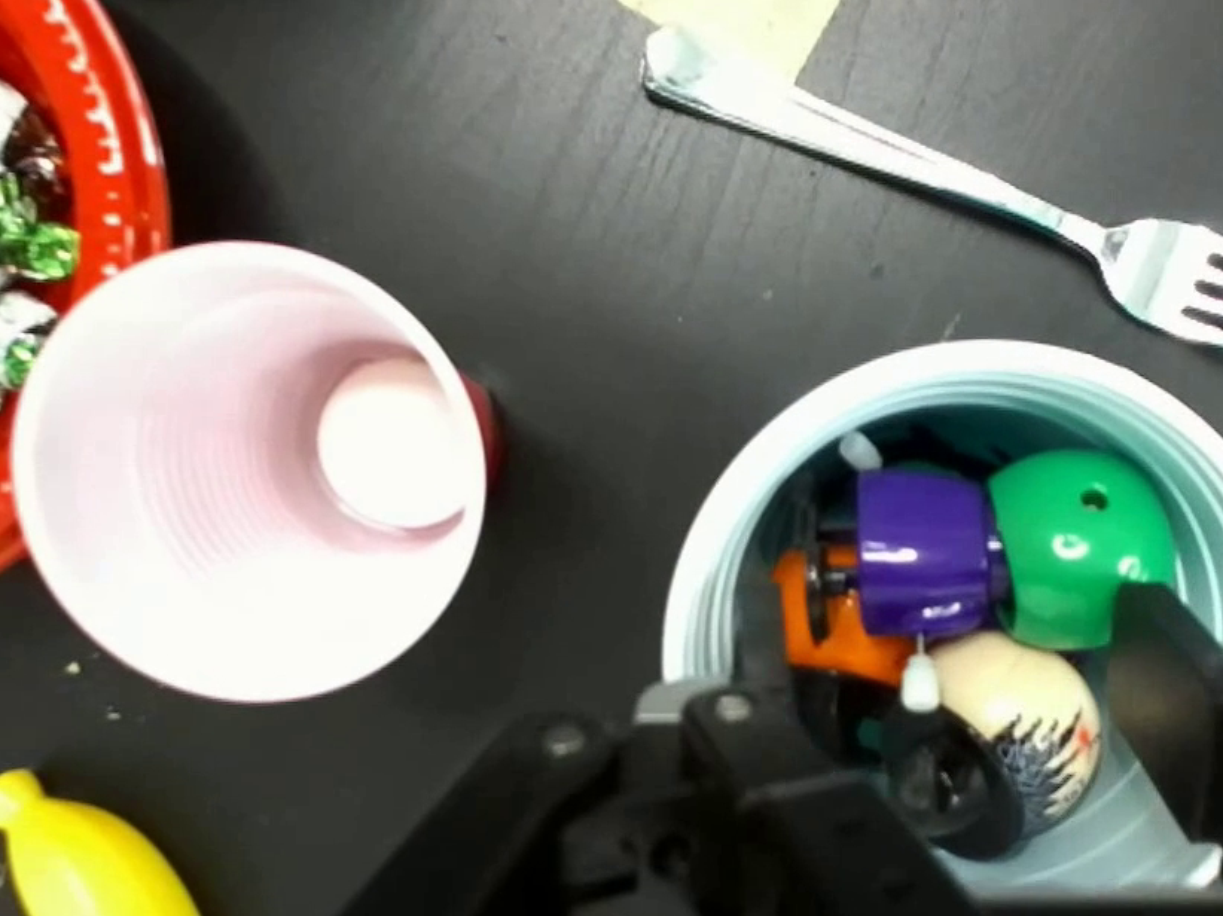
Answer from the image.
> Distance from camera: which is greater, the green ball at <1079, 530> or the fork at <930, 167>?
That's the fork.
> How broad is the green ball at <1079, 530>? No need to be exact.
3 centimeters, roughly.
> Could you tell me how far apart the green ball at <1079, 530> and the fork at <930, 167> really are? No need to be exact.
Estimated: 14 centimeters.
